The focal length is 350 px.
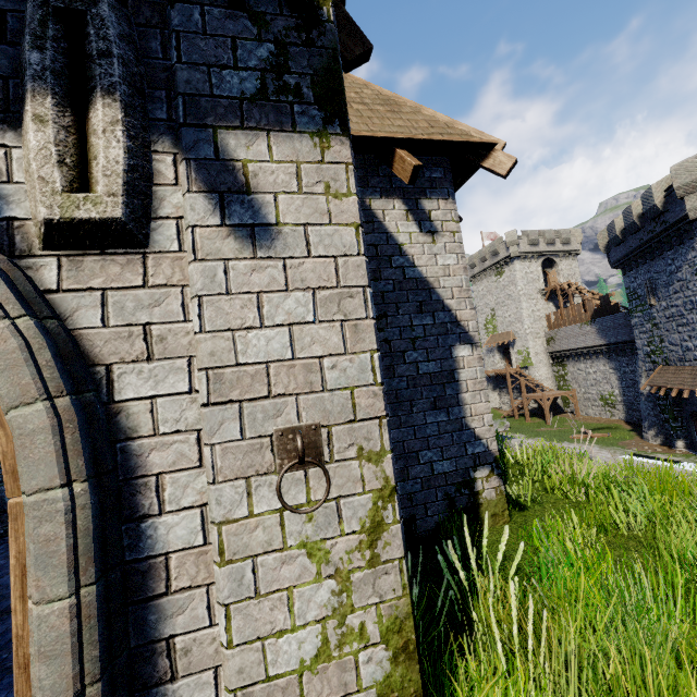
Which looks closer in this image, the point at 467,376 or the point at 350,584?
the point at 350,584

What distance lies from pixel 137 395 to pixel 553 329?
49.0 metres

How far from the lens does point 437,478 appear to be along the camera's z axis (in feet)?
17.0

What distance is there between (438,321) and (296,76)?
4.01m

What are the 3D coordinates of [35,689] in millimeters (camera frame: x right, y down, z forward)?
(-1178, 1285, 1312)

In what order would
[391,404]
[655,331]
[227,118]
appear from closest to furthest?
[227,118], [391,404], [655,331]

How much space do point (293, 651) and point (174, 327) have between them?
1.69 meters

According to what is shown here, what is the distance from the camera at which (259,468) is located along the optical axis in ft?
5.72

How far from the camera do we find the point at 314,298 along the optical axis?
1.91 meters

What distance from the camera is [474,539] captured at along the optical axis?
4.90 meters

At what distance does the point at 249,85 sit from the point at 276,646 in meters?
2.94

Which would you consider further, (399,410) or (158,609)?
(399,410)

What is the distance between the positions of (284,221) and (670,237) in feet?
95.7

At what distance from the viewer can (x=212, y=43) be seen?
1949 mm

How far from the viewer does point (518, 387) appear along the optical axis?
45656 millimetres

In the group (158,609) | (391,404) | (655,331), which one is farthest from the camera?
(655,331)

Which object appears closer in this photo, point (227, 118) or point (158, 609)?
point (158, 609)

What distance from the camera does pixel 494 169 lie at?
215 inches

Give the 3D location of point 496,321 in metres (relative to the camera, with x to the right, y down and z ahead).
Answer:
(20.76, -3.75, 49.03)

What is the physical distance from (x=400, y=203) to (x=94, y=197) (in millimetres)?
4701

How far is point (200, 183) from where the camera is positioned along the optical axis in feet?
6.05

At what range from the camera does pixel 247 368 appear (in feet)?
5.86

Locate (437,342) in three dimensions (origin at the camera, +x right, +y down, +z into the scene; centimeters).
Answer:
(138, -9, 543)
